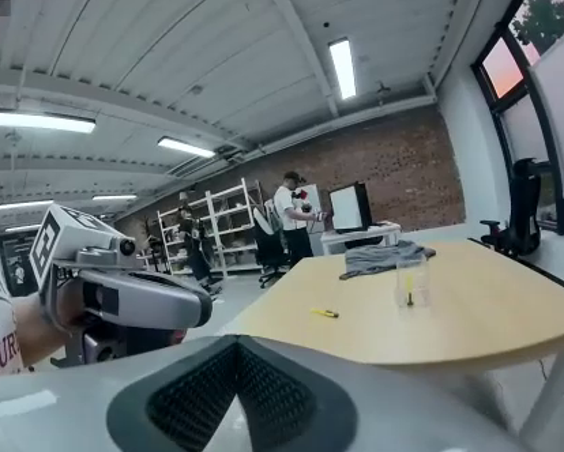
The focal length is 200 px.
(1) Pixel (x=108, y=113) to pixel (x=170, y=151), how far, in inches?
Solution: Approx. 77.5 in.
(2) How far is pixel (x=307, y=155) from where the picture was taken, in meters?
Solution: Approx. 4.365 m.
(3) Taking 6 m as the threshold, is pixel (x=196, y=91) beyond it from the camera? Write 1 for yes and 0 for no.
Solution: 0
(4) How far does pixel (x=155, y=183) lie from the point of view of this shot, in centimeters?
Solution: Approx. 513.9 cm.
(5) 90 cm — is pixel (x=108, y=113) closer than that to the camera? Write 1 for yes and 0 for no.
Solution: 0
